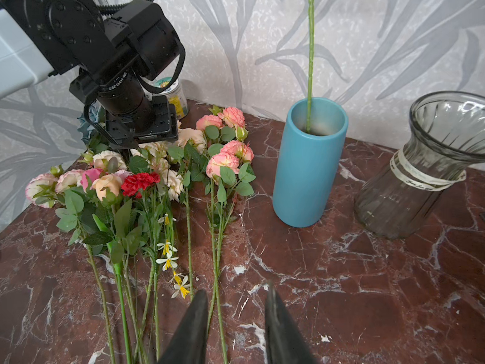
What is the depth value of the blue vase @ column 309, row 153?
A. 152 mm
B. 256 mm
B
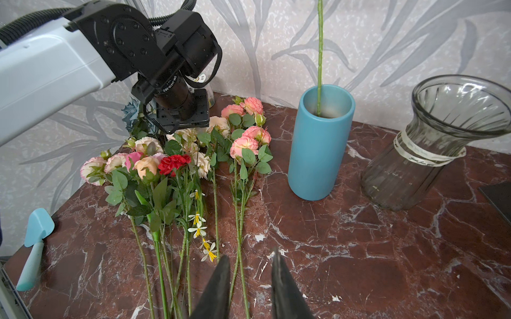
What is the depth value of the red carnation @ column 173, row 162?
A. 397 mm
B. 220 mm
A
